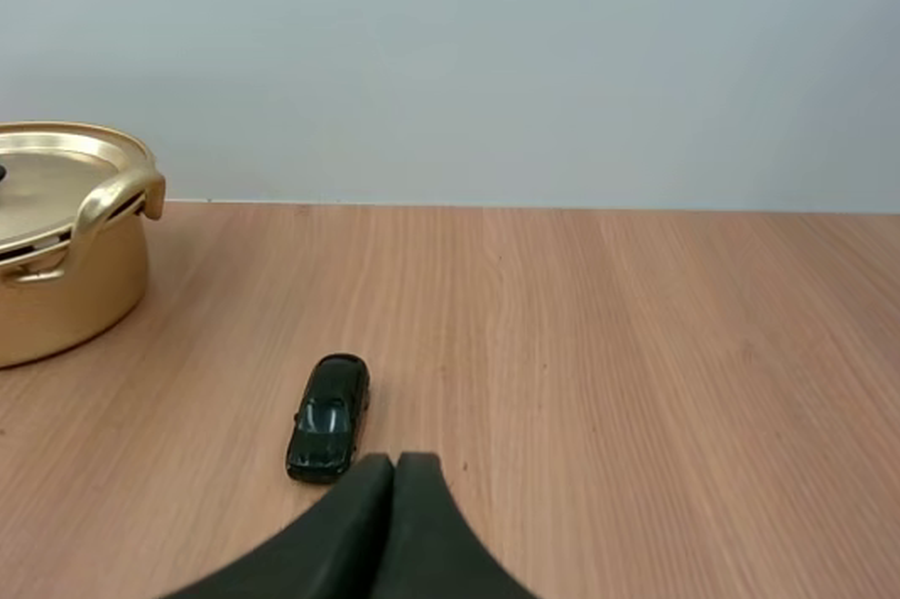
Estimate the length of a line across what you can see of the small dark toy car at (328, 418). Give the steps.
Actual span ≈ 2.8 cm
Edges: (297, 411), (359, 426)
Span in the image = √((359 - 297)² + (426 - 411)²) = 64 px
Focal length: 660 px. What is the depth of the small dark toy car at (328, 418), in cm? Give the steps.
Distance = focal length · actual span / span in the image = 660 · 2.8 / 64 = 28.9 cm
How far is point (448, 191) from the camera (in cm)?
47.7
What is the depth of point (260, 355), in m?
0.34
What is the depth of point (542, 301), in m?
0.38
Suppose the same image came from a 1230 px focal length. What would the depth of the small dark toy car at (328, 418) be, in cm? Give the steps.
Distance = focal length · actual span / span in the image = 1230 · 2.8 / 64 = 53.8 cm
